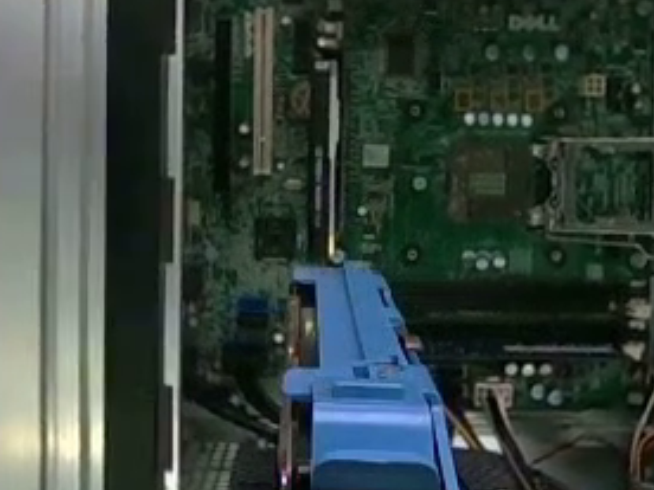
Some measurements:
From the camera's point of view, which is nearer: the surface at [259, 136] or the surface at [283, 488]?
It looks like the surface at [283, 488] is nearer.
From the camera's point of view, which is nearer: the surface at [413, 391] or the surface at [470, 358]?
It looks like the surface at [413, 391] is nearer.
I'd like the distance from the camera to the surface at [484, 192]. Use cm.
49.5 cm from the camera.
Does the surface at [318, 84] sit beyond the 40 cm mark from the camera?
Yes
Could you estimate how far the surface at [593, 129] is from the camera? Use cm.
It's roughly 49.1 cm from the lens.
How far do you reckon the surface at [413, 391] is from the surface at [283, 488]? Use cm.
Estimated: 2.6 cm.
